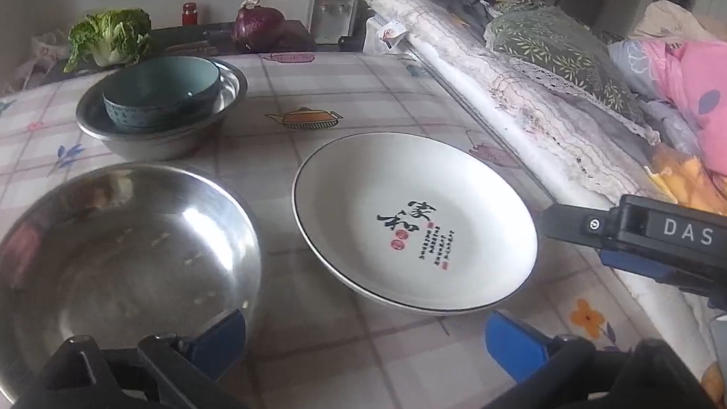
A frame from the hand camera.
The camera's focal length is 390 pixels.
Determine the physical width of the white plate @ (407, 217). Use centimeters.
18.1 centimeters.
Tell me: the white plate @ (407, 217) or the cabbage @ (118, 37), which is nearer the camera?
The white plate.
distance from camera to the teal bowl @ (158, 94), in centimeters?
34.7 centimeters.
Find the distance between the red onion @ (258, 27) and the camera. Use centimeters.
59.6 centimeters.
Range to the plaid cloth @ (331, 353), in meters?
0.223 meters.
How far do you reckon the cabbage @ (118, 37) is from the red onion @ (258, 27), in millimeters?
247 millimeters.
